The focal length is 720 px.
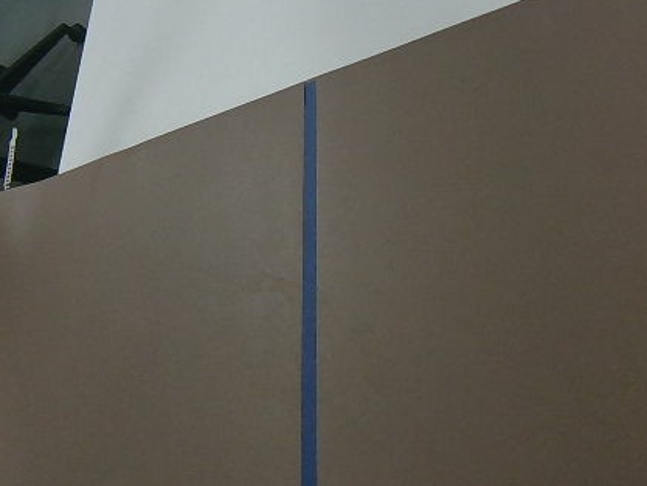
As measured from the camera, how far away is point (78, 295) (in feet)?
1.772

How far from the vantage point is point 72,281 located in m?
0.551

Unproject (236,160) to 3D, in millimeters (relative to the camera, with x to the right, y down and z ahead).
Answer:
(-61, -58, 507)

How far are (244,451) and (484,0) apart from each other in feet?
1.345

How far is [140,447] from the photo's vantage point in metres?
0.456

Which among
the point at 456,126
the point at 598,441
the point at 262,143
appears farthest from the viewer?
the point at 262,143

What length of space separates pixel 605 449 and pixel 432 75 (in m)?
0.240

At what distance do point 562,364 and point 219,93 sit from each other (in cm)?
48.3

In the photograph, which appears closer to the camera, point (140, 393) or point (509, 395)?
point (509, 395)

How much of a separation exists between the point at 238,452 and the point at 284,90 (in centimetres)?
24.3

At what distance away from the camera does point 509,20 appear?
43.1 centimetres

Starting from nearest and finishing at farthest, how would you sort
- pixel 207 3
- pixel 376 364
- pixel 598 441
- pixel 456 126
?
pixel 598 441
pixel 376 364
pixel 456 126
pixel 207 3

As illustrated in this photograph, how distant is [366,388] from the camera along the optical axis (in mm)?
390

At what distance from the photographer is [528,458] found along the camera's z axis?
0.335m

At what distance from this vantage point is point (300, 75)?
67.4 centimetres

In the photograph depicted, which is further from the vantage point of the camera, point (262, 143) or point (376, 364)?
point (262, 143)

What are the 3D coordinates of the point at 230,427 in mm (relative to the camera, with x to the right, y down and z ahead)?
(-54, 106, 427)

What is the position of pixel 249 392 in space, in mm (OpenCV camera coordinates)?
(-43, 87, 429)

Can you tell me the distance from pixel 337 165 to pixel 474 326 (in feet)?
0.473

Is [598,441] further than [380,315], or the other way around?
[380,315]

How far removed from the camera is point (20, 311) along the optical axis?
56.9 centimetres

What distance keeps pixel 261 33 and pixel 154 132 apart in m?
0.152

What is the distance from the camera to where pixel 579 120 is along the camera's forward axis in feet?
1.253
